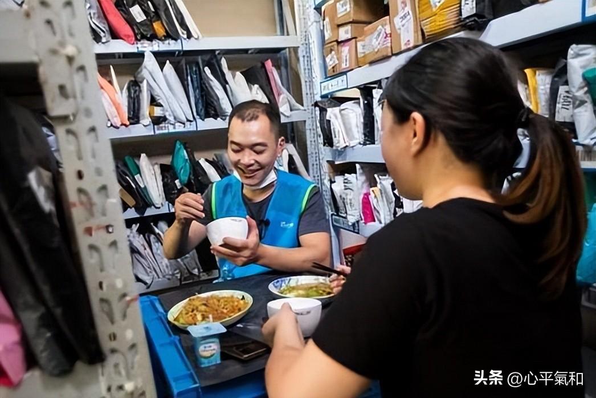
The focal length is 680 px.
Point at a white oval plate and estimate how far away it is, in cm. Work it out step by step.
Position in the image: (217, 293)
Endpoints: (167, 315), (252, 300)
Size in pixels = √((252 - 167)² + (315 - 300)²) = 86 px
Real size ≈ 21.1 cm
Depth = focal length · real size / size in pixels = 680 · 21.1 / 86 = 166.8 cm
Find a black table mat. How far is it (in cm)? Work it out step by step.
Position in the image: (237, 328)
Endpoints: (199, 382), (254, 275)
Size in pixels = √((254 - 199)² + (382 - 275)²) = 120 px
Real size ≈ 28.2 cm
Depth = focal length · real size / size in pixels = 680 · 28.2 / 120 = 159.8 cm
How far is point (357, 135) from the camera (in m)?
2.757
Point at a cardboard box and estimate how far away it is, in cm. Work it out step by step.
Position in the image: (378, 40)
Endpoints: (376, 60), (382, 17)
Size in pixels = √((382 - 376)² + (60 - 17)²) = 43 px
Real size ≈ 15.6 cm
Depth = focal length · real size / size in pixels = 680 · 15.6 / 43 = 246.7 cm
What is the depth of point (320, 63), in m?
3.101
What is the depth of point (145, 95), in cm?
291.5
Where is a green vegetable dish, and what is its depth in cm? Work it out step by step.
Position in the image: (307, 290)
Endpoints: (280, 291), (333, 289)
Size in pixels = √((333 - 280)² + (291 - 289)²) = 53 px
Real size ≈ 13.7 cm
Depth = focal length · real size / size in pixels = 680 · 13.7 / 53 = 175.8 cm
